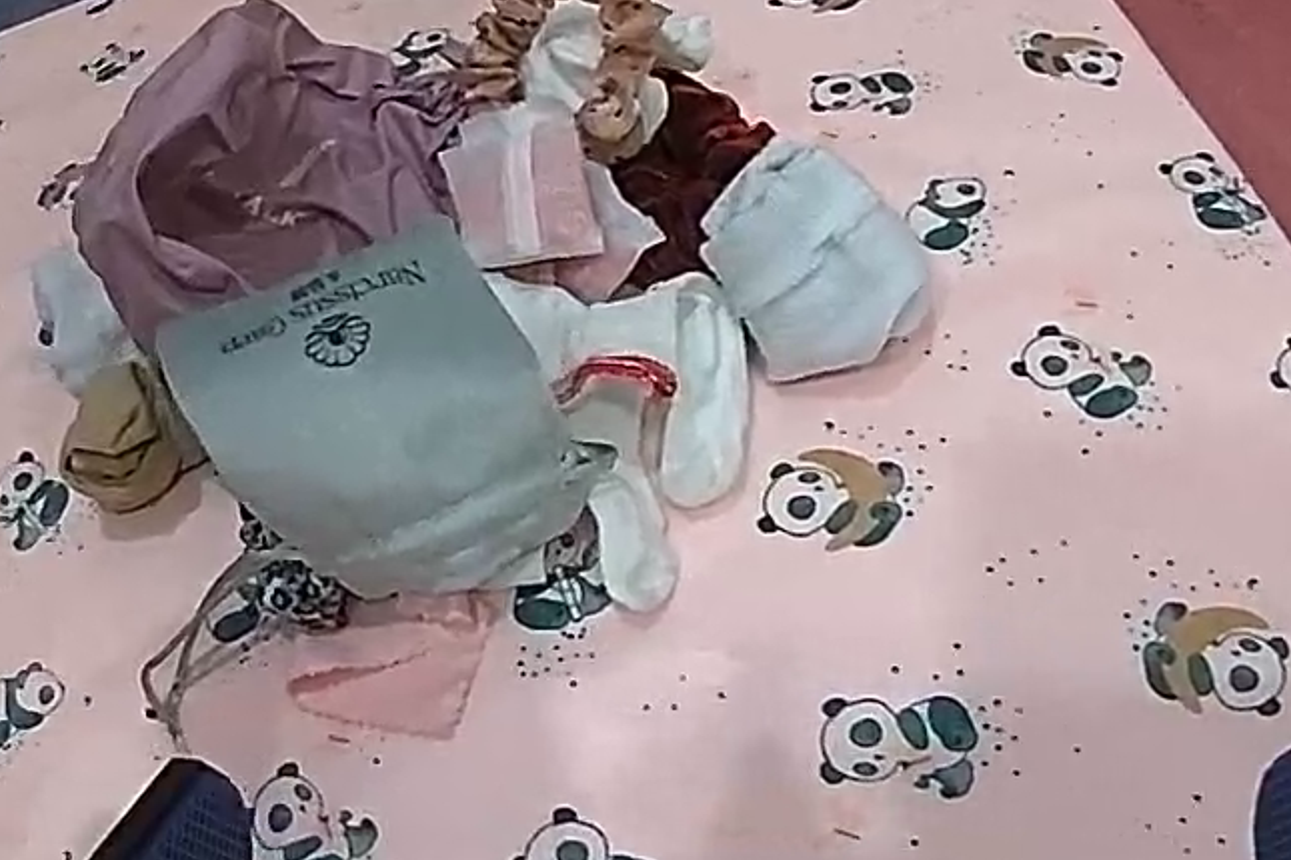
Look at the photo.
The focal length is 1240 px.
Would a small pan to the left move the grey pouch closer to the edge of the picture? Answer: no
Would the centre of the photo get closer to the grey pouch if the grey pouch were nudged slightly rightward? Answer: yes
